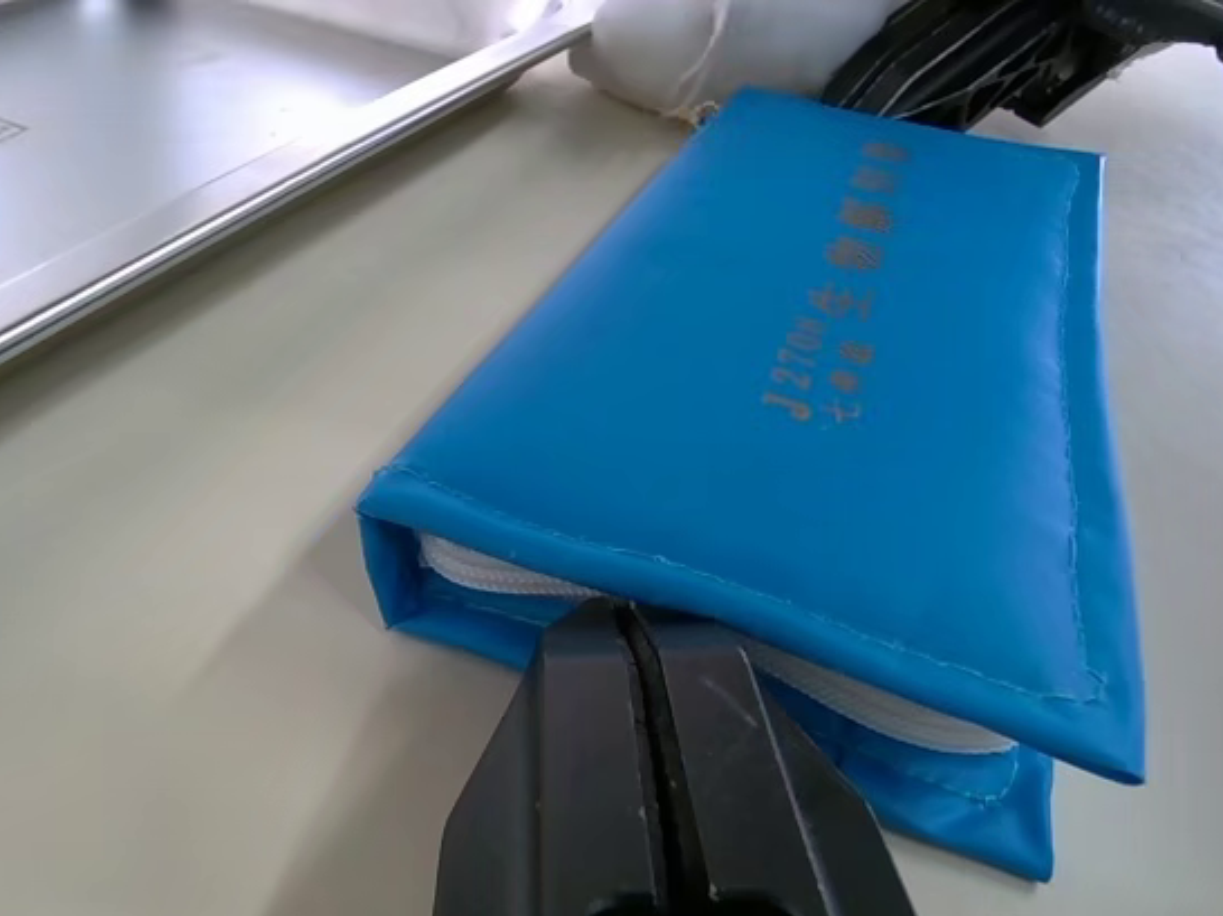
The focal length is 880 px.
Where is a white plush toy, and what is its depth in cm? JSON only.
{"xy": [673, 57], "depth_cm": 22.1}
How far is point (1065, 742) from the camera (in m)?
0.08
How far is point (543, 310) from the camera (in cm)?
12.8
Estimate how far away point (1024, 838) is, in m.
0.10
